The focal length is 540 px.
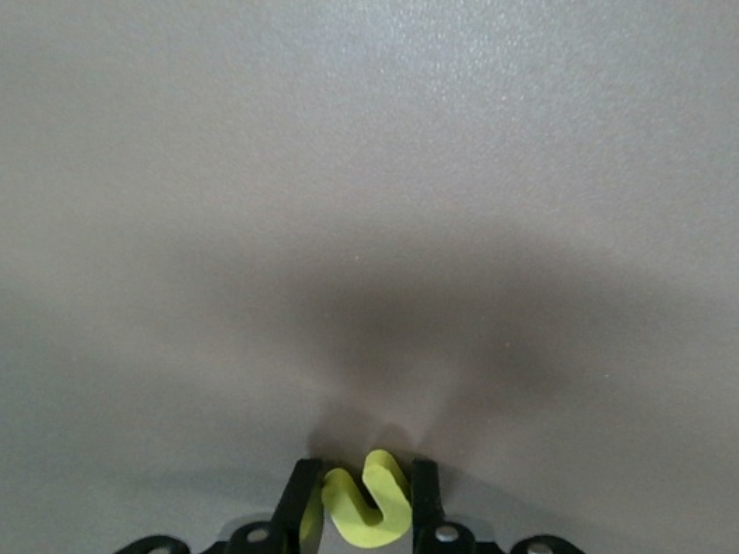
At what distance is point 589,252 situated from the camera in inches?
5.40

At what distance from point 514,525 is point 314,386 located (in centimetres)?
7.2

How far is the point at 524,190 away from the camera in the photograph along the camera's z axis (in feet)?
0.447

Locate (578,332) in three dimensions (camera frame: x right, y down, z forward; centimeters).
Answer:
(5.6, 1.5, 14.2)

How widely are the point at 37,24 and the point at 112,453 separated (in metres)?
0.121

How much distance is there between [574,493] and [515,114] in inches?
4.22

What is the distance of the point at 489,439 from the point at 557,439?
0.019 metres

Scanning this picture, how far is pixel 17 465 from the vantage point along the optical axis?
0.569 ft

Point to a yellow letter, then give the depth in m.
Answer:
(372, 532), 0.152 m

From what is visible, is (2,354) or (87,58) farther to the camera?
(2,354)

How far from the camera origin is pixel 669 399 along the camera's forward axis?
0.143 m

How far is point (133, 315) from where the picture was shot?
157mm

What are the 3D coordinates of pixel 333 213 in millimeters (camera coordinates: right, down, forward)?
(-9, -17, 144)

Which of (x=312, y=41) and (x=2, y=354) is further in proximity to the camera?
(x=2, y=354)

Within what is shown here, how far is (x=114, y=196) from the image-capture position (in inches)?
5.92

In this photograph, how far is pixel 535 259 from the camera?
139 millimetres

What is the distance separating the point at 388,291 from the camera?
14.6cm
